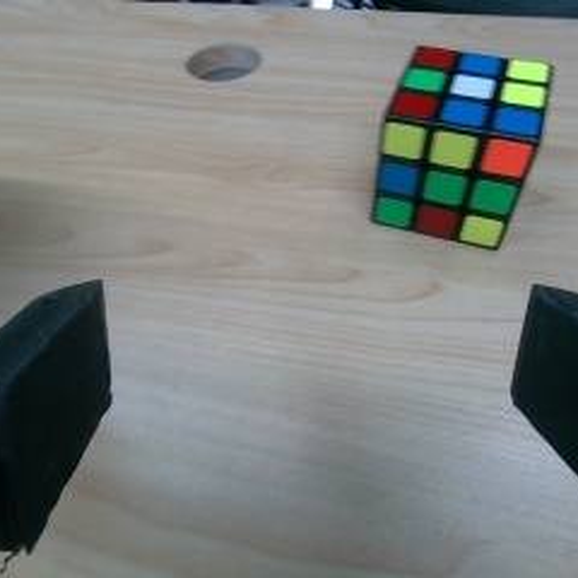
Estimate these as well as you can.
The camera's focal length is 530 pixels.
| width (the scrambled colour cube at (463, 116)) (cm) | 5 |
| the scrambled colour cube at (463, 116) camera range (cm) | 19 |
| the scrambled colour cube at (463, 116) measured length (cm) | 8 |
